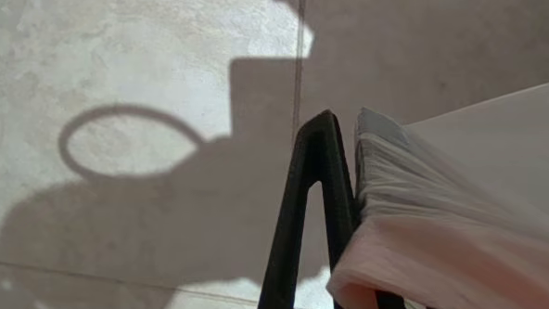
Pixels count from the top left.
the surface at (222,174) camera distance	34.2 cm
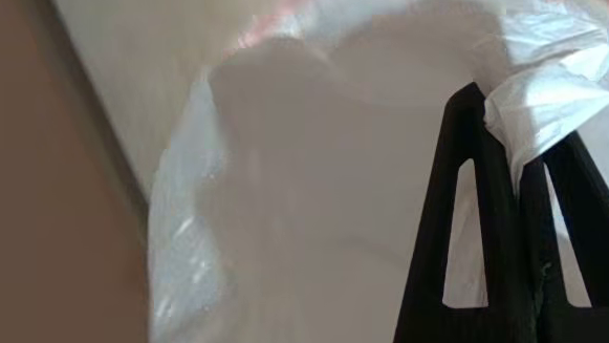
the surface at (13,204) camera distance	50.0 cm
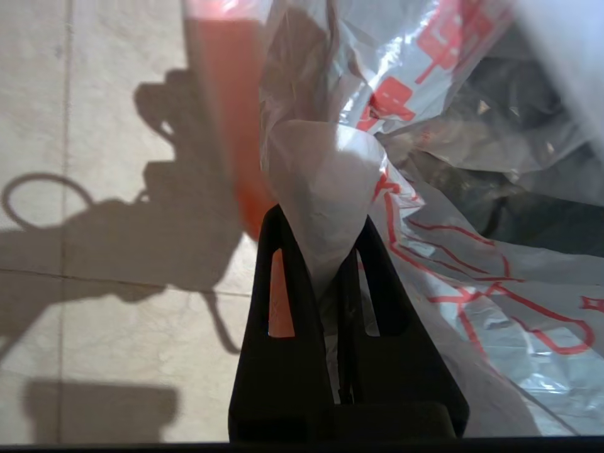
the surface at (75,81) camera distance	32.6 cm
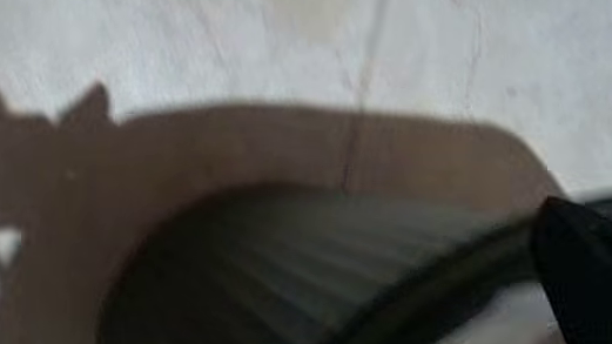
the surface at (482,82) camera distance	49.2 cm
